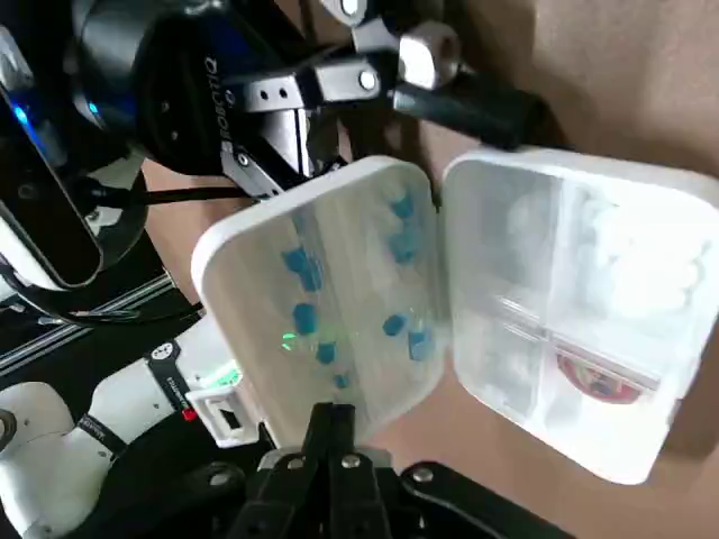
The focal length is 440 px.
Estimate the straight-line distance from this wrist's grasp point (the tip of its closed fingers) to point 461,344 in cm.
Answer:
5.9

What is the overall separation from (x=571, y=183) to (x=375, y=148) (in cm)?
9.6

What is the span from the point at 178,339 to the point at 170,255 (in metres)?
0.338

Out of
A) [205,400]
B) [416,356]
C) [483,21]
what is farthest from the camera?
[205,400]

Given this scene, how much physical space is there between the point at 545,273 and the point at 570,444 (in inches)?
2.69

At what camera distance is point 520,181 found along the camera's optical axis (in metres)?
0.121

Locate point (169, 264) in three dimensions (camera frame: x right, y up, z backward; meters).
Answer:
(-0.512, 0.019, -1.157)

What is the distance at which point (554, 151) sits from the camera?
11.4 centimetres

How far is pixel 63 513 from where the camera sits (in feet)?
1.932

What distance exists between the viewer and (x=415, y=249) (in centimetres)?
15.6

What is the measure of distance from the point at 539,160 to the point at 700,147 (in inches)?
1.31

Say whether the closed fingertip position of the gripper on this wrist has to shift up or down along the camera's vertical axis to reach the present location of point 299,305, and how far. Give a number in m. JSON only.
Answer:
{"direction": "up", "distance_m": 0.043}

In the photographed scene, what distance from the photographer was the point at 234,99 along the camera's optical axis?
153 mm

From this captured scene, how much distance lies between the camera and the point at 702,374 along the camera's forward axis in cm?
12.1

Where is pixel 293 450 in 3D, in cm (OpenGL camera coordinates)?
(-1.9, -5.1, -12.3)

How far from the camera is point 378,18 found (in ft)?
0.369

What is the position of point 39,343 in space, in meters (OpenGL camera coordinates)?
(-0.842, -0.188, -1.131)

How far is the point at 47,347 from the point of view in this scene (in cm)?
113.4

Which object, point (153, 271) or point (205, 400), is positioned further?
point (153, 271)

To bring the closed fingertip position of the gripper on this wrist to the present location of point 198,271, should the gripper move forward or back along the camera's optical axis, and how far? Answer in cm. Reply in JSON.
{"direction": "back", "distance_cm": 3.2}

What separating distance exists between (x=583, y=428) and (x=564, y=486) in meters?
0.072

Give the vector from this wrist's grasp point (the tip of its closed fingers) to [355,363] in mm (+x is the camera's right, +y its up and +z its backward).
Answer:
(7, 21, -6)

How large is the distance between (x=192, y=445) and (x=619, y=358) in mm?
820

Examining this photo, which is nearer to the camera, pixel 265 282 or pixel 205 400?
pixel 265 282

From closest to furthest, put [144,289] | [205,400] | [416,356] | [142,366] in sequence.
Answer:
[416,356]
[205,400]
[142,366]
[144,289]

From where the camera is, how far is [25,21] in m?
0.148

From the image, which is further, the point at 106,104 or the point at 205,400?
the point at 205,400
